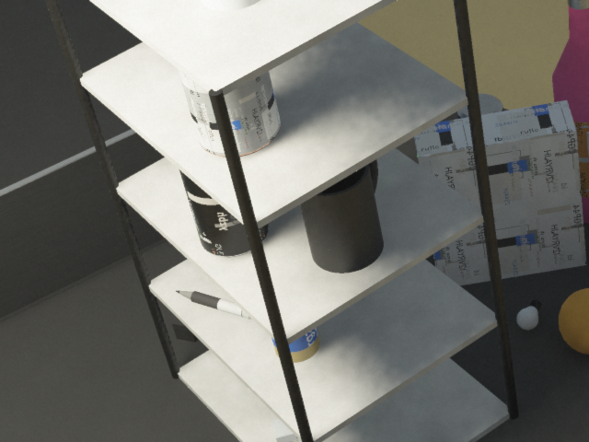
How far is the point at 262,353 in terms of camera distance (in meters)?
1.521

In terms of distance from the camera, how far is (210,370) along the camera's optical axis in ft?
5.609

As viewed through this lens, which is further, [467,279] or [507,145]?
[467,279]

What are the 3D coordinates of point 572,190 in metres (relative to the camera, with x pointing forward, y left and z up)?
(1.665, -0.303, 0.034)

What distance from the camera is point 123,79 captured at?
143.8 cm

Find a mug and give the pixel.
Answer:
[345,223]

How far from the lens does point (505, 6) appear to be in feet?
10.736

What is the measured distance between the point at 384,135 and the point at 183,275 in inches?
15.84

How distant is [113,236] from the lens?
184.0cm

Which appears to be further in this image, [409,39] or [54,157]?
[409,39]

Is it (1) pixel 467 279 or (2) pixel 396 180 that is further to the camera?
(1) pixel 467 279

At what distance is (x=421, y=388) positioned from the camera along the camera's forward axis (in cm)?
163.3

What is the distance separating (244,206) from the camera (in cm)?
122.5

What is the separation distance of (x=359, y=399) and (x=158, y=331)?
1.007ft

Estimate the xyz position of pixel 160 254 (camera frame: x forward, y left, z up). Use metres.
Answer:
(1.886, 0.165, -0.041)

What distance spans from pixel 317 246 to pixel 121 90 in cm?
23.6

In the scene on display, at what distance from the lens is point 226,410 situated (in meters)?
1.660

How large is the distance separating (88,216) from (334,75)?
508mm

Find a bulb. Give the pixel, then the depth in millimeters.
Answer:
(529, 315), 1664 millimeters
